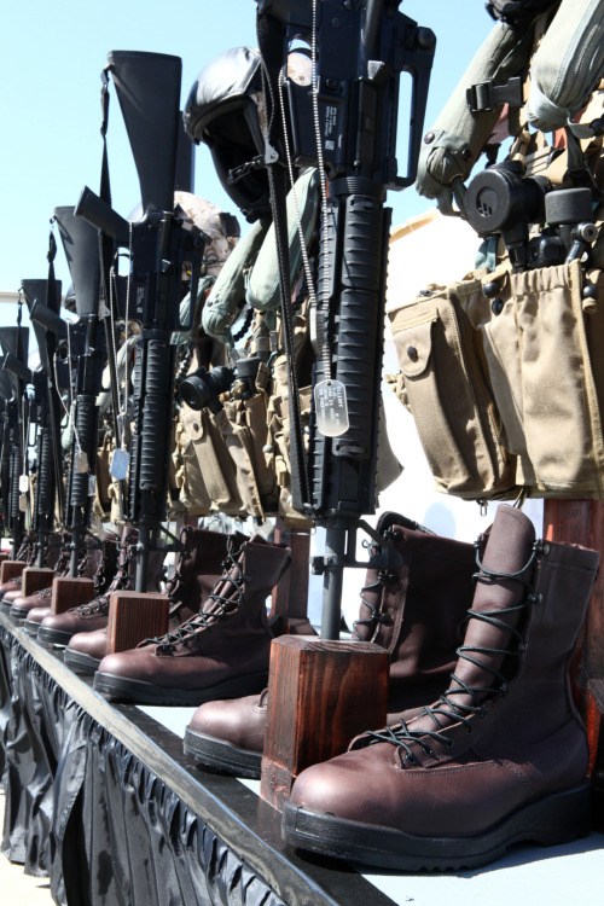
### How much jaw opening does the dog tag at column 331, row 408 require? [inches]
around 1.0 inches

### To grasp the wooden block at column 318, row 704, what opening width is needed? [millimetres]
around 89 millimetres

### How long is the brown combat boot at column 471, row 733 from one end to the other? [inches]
around 11.6 inches

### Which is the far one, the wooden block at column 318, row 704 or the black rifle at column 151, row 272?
the black rifle

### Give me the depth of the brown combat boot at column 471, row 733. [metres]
around 1.140 metres

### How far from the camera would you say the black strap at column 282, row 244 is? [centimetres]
around 132.4 centimetres

